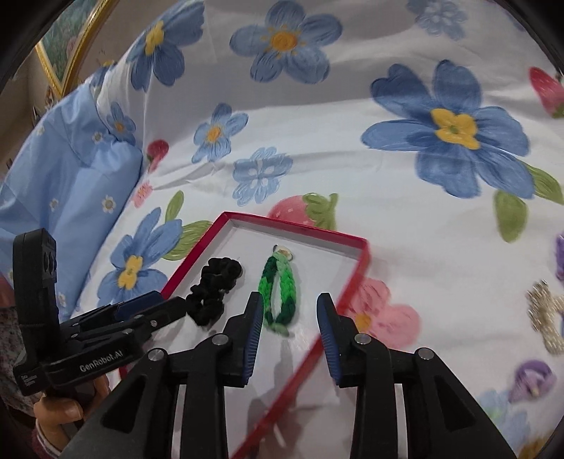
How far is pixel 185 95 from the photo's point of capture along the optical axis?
0.345m

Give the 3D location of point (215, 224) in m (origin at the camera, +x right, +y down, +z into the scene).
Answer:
(-0.100, -0.025, 0.295)

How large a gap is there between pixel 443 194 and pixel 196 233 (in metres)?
0.337

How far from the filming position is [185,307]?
0.539 feet

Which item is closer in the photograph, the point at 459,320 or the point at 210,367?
the point at 210,367

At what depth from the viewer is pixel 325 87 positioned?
0.920ft

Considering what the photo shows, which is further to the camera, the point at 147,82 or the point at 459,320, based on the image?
the point at 147,82

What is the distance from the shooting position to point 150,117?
1.333 ft

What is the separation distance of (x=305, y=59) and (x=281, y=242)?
0.952 feet

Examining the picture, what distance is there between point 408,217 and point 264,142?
25.8cm

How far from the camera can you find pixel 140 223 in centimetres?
41.0

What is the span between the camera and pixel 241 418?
0.456 feet

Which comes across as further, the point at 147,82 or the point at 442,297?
the point at 147,82

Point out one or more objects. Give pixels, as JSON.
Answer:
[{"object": "pale blue pillow", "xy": [67, 184]}]

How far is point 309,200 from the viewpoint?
25.0 cm

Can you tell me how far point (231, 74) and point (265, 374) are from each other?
1.459ft

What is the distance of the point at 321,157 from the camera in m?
0.275

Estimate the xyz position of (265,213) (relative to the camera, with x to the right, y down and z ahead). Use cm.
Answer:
(-2.8, -3.7, 28.3)
